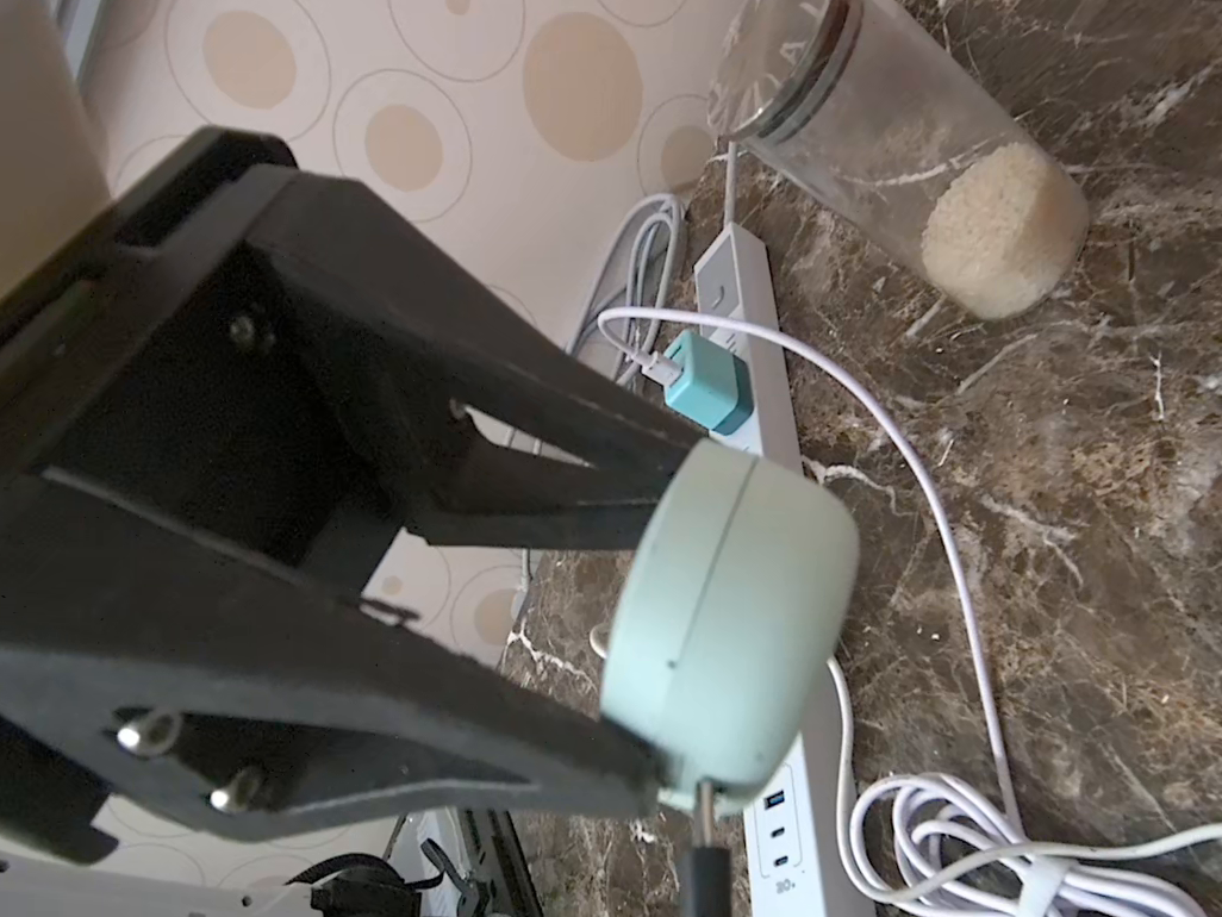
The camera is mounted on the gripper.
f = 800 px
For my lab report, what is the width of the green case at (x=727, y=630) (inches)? I'd estimate 1.0 inches.
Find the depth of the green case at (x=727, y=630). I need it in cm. 9.3 centimeters from the camera.
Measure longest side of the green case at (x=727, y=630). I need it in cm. 4.1 centimeters.
